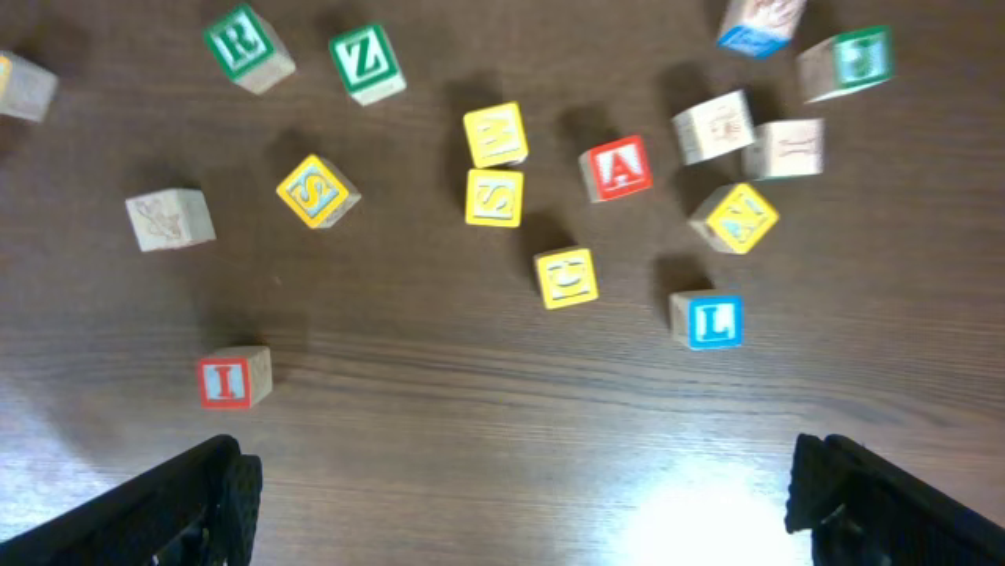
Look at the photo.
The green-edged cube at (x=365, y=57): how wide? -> 31 millimeters
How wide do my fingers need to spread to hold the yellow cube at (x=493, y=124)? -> 31 millimeters
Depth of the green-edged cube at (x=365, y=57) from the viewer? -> 277 millimeters
